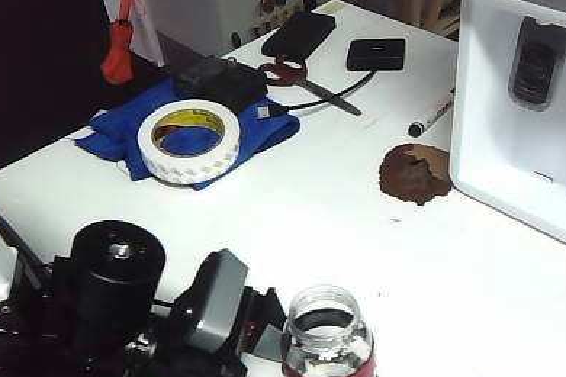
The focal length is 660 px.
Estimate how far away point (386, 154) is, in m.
0.737
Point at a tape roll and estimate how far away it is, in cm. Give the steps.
Pixel: (173, 168)
Edge pixels: (138, 141), (238, 141)
Size in pixels = 238 - 138 = 100 px
Real size ≈ 11.0 cm
Distance from the camera = focal length * real size / size in pixels = 660 * 11.0 / 100 = 72.6 cm
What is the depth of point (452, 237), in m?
0.631
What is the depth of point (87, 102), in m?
2.425
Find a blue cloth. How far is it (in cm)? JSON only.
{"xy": [112, 141], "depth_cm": 79.9}
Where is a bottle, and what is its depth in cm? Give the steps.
Pixel: (328, 364)
Edge pixels: (283, 373), (373, 363)
Size in pixels = sqrt((373 - 283)^2 + (373 - 363)^2) = 91 px
Real size ≈ 5.9 cm
Distance from the camera = focal length * real size / size in pixels = 660 * 5.9 / 91 = 42.8 cm
